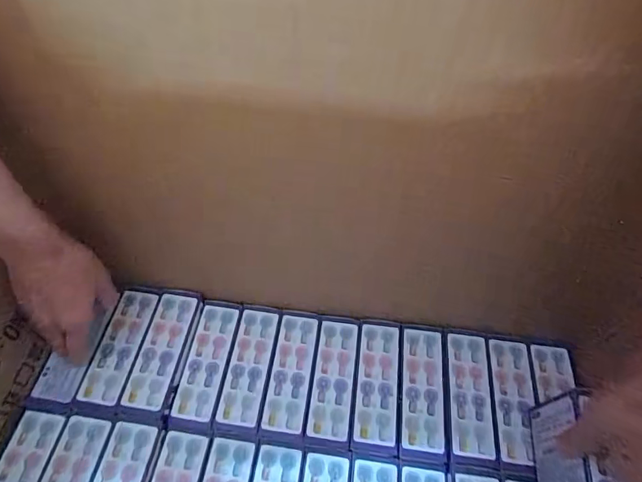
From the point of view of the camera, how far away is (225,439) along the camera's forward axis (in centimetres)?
40.8

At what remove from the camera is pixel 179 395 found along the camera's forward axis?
0.428 m

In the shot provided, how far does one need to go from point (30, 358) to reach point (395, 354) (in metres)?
0.370

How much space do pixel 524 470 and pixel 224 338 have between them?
1.071ft

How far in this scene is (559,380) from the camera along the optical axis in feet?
1.456

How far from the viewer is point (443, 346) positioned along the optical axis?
456mm

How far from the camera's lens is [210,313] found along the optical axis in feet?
1.564

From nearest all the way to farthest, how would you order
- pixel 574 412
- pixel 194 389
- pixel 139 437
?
pixel 574 412 → pixel 139 437 → pixel 194 389

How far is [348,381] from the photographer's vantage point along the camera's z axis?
44.0cm

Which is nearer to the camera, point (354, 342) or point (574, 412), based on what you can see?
point (574, 412)

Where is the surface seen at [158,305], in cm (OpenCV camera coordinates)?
(-18.2, 7.1, 46.5)

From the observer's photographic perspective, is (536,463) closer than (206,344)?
Yes

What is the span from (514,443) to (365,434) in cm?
14.5

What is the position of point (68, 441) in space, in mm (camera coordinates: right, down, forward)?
(-236, 187, 389)

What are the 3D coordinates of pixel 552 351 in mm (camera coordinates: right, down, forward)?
(259, 124, 467)

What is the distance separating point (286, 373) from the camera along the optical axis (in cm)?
44.5

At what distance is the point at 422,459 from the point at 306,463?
0.112m

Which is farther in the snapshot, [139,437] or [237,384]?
[237,384]

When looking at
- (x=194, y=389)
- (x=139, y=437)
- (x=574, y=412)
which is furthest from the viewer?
(x=194, y=389)

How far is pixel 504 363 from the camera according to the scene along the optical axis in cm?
45.1

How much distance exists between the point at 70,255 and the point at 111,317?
13.9 cm

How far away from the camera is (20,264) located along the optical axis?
32.3 centimetres

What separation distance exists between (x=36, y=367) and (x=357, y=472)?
33.5 centimetres
